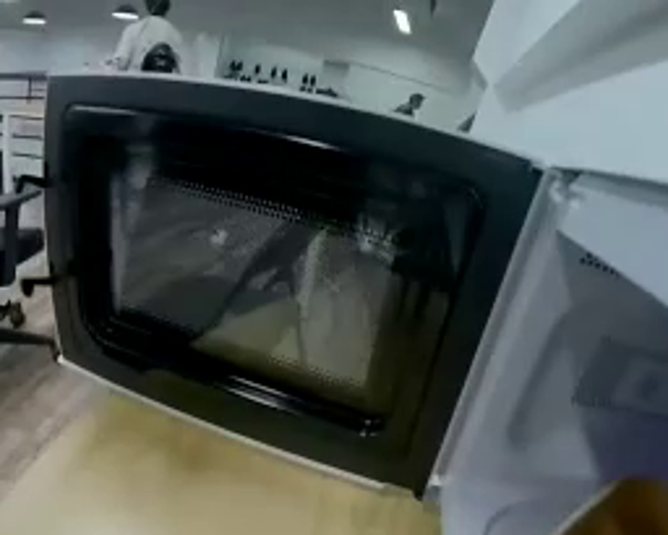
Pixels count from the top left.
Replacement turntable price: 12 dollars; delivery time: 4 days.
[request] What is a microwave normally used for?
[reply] It is normally used for heating or reheating food and drinks.
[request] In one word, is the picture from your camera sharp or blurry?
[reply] Blurry
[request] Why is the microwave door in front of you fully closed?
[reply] It isn't closed; it's open.
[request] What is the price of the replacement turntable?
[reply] The replacement turntable costs 12 dollars.
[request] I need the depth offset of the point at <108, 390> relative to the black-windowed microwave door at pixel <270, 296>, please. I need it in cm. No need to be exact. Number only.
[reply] 8
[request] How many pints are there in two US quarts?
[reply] There are four pints in two US quarts.
